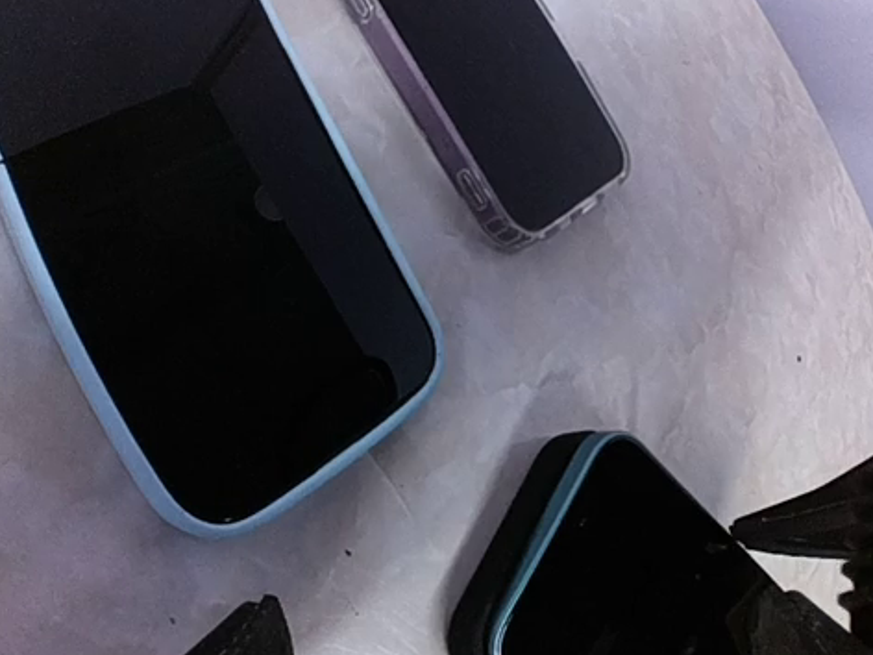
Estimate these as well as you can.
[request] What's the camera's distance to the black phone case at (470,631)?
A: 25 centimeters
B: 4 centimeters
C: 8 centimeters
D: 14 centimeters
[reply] D: 14 centimeters
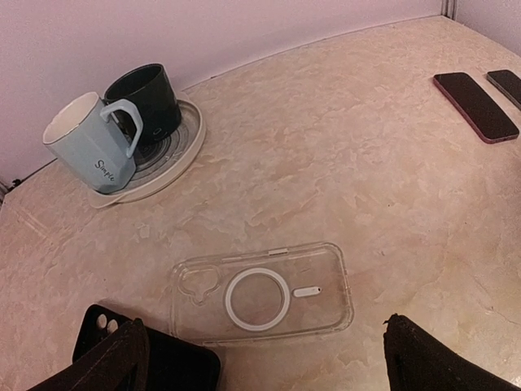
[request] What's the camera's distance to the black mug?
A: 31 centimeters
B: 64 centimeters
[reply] A: 31 centimeters
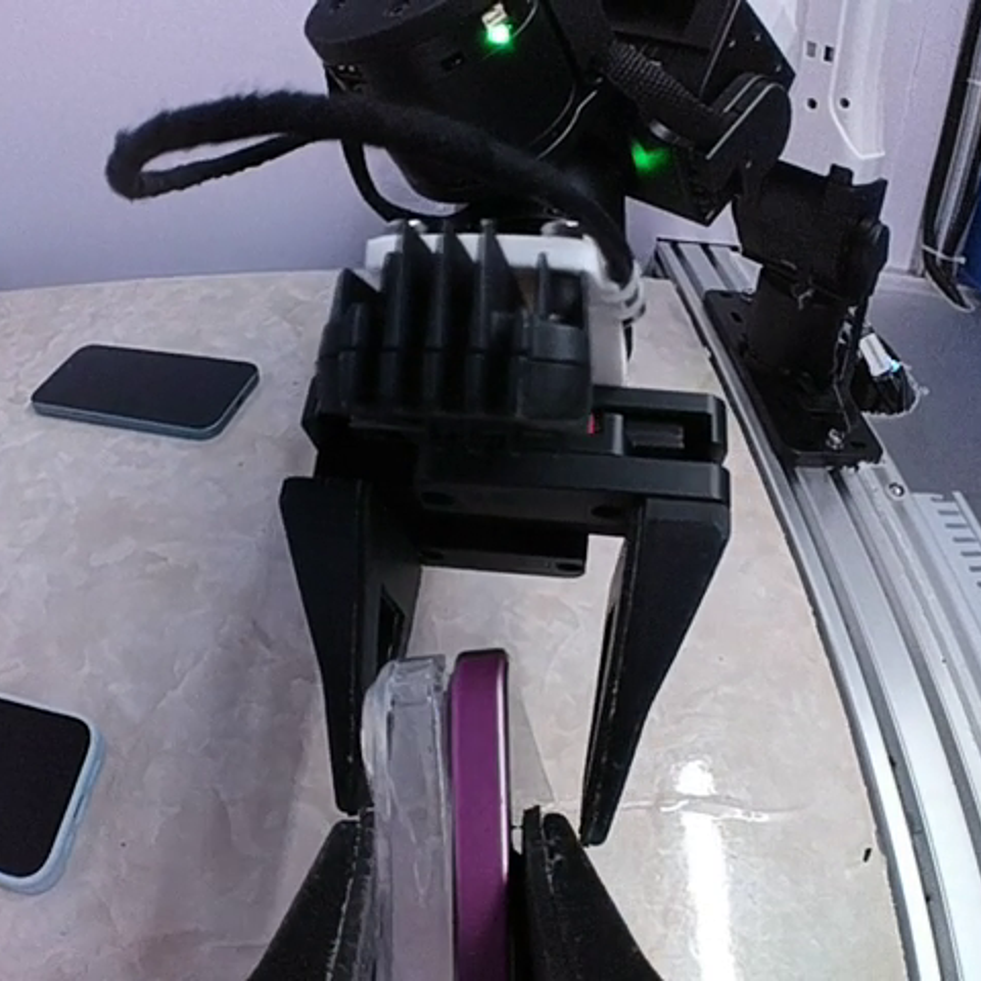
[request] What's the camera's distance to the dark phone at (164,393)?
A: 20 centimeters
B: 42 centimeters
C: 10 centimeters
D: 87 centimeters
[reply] B: 42 centimeters
